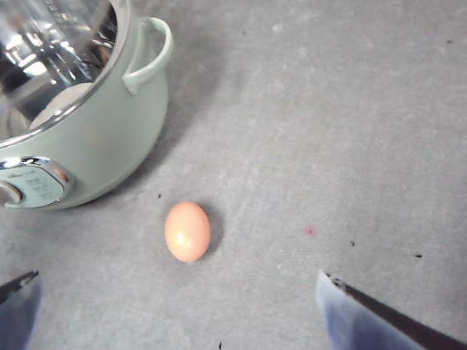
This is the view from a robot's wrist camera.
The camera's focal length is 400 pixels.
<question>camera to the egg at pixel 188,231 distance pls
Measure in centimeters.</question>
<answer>36.7 centimeters</answer>
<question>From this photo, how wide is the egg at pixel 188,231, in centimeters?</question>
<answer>4.3 centimeters</answer>
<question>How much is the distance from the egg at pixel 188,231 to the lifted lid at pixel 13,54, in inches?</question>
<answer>11.4 inches</answer>
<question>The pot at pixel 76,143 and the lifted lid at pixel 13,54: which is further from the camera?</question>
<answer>The lifted lid</answer>
